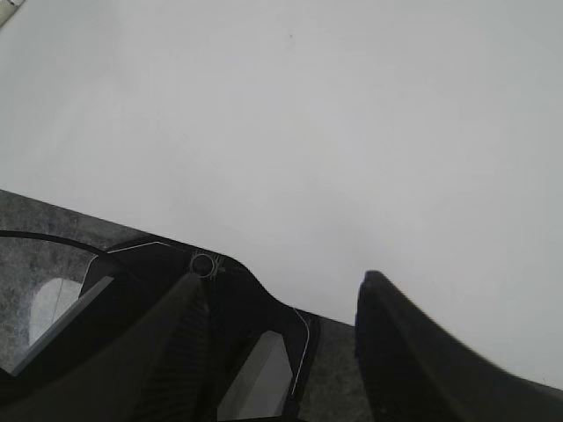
Input: Has the point at (x=383, y=149) got more than 30in of space between it and the camera?
Output: No.
Input: For the log: distance between the point at (x=383, y=149) and the point at (x=154, y=203)? Reply in plain English.
Output: Approximately 7.7in.
Input: Need the closer of the point at (x=82, y=238) and the point at (x=406, y=156) to the camera. Reply in plain English.
Output: the point at (x=406, y=156)
Input: Depth estimate for the point at (x=154, y=203), please. Reply in plain English.
Output: Depth: 14.3in.
